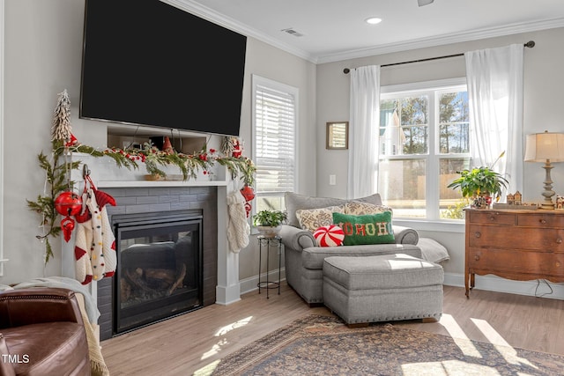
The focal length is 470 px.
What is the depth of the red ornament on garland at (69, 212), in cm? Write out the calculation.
Edge pixels: (58, 195), (70, 239)
Real span ≈ 27.4 cm
Apparent span = √((70 − 58)² + (239 − 195)²) = 46 px
Depth = focal length × real span / apparent span = 470 × 27.4 / 46 = 280.0 cm
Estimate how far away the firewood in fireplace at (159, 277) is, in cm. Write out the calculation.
Edge pixels: (143, 278), (175, 279)
Real span ≈ 25.3 cm
Apparent span = √((175 − 143)² + (279 − 278)²) = 32 px
Depth = focal length × real span / apparent span = 470 × 25.3 / 32 = 371.6 cm
